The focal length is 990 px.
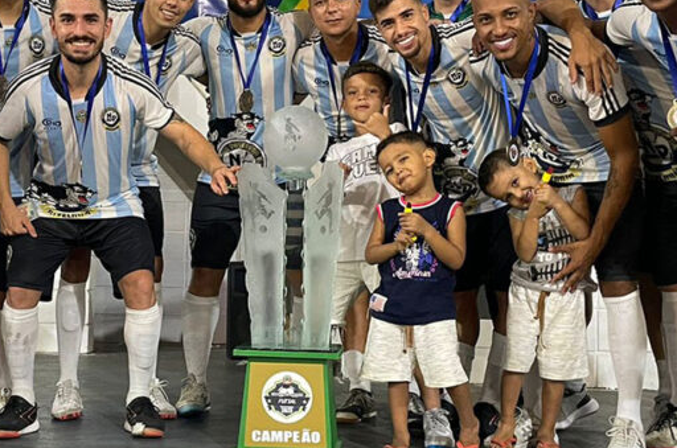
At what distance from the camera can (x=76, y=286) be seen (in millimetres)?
3537

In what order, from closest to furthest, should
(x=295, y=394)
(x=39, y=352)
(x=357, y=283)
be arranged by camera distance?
(x=295, y=394), (x=357, y=283), (x=39, y=352)

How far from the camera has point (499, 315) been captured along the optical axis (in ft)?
11.3

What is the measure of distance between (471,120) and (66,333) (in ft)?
5.27

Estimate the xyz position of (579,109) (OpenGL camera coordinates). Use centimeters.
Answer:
(74, 36, -312)

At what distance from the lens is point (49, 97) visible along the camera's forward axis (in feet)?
10.6

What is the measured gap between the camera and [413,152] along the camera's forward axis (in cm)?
303

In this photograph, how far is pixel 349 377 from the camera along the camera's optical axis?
4020 millimetres

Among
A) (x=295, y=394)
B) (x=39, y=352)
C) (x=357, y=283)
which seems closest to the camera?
(x=295, y=394)

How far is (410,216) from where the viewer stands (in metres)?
3.01

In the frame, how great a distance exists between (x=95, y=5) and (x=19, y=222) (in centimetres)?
76

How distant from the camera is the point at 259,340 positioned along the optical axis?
9.93 feet

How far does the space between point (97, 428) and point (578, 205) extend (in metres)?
1.75

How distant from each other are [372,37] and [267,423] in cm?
150

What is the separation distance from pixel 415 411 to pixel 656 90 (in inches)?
54.6

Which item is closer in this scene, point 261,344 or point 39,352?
point 261,344

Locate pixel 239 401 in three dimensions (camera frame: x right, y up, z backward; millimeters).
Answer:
(-414, -739, -4136)

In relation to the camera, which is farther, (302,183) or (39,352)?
(39,352)

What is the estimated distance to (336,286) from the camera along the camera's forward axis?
12.2 feet

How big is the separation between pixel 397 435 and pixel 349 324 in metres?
0.89

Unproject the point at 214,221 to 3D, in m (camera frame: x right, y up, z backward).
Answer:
(-0.46, 0.01, -3.65)

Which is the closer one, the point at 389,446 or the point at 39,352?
the point at 389,446

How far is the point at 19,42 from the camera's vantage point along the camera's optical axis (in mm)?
3459
